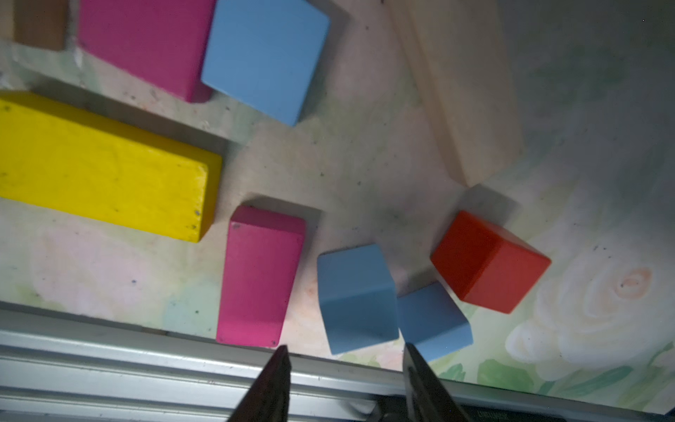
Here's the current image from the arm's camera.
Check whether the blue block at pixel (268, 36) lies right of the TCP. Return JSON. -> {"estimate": false}
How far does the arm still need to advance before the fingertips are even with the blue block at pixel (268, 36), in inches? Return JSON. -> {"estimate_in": 0.7}
